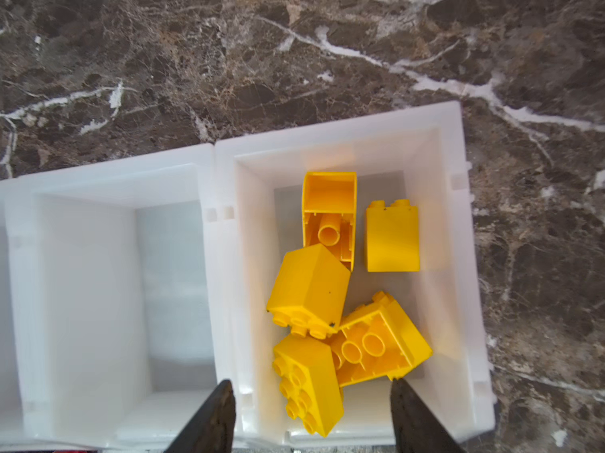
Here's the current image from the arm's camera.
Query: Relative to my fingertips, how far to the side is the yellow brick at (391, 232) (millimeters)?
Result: Right by 50 mm
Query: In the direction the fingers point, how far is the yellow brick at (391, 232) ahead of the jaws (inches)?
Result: 3.6 in
